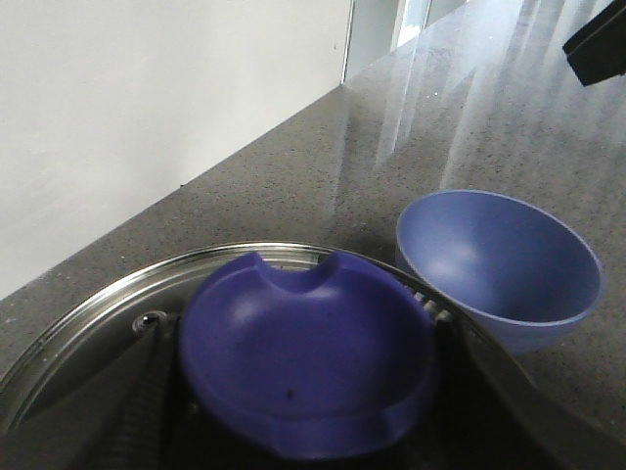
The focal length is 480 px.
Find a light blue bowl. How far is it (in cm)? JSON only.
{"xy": [505, 259], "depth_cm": 42.2}
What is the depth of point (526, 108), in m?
0.748
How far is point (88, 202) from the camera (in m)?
0.399
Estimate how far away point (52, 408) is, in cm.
7.4
